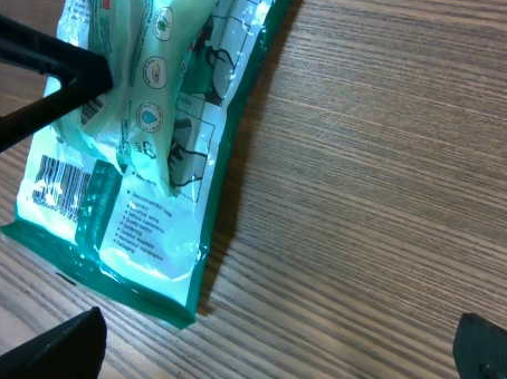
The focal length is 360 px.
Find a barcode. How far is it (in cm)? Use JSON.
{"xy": [61, 180], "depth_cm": 21.1}
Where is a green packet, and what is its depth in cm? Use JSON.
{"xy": [121, 235], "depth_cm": 20.3}
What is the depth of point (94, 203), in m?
0.20
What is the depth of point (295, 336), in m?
0.18
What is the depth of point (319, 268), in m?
0.17
